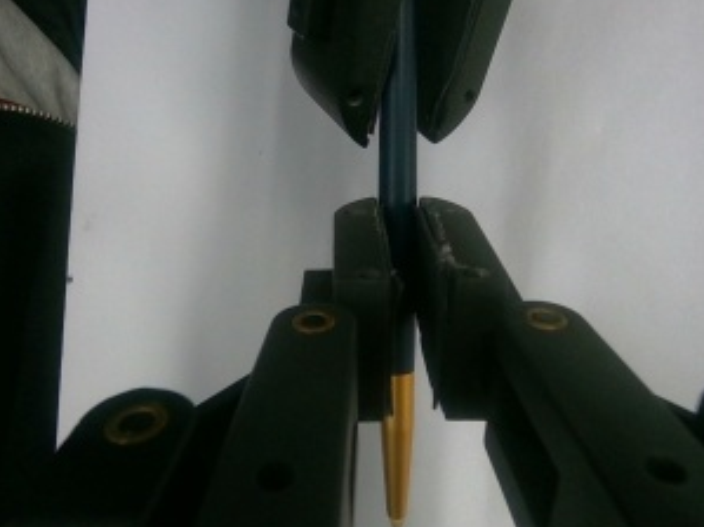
[request] I want to know how far the thin dark blue pen at <399, 177> is from the spot at pixel <389, 27>.
A: 0.016 meters B: 0.026 meters
[reply] B
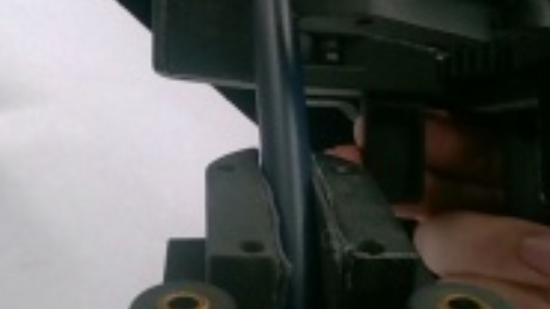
[request] I want to know how far the dark blue pen at <286, 69> is from the spot at pixel <373, 209>.
A: 0.013 meters B: 0.027 meters
[reply] B
